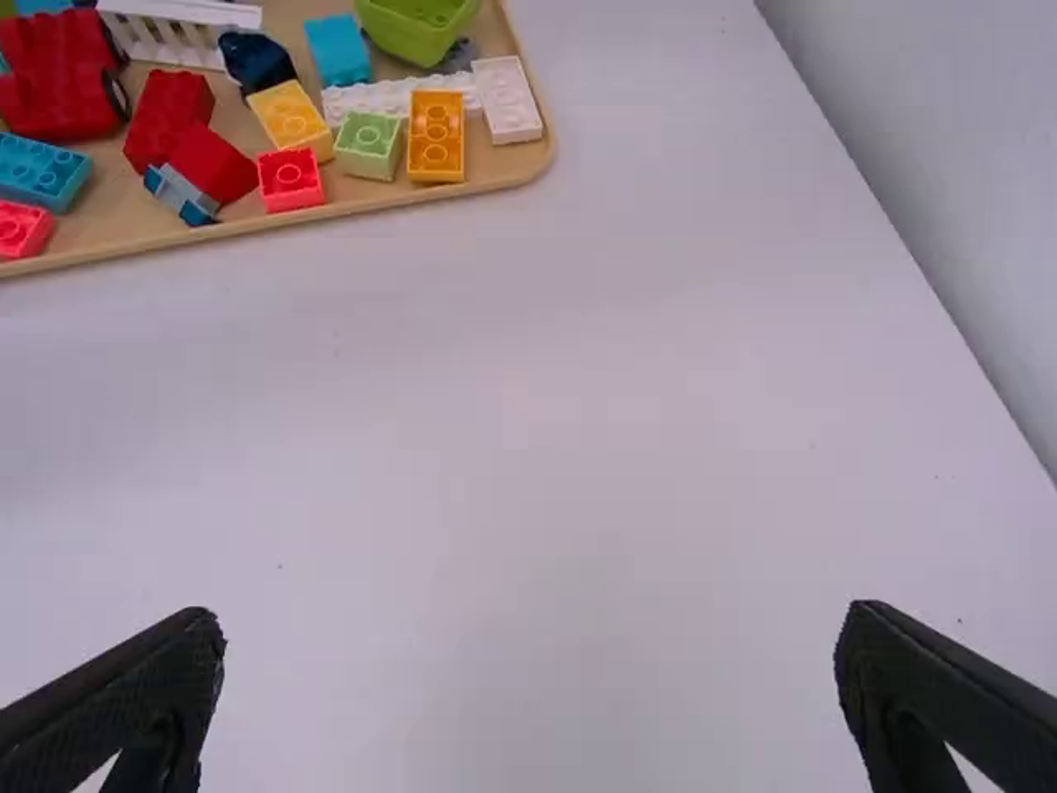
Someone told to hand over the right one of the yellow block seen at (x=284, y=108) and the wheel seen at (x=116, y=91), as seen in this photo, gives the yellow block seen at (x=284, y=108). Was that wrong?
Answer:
No
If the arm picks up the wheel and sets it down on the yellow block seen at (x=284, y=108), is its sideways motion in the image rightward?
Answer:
Yes
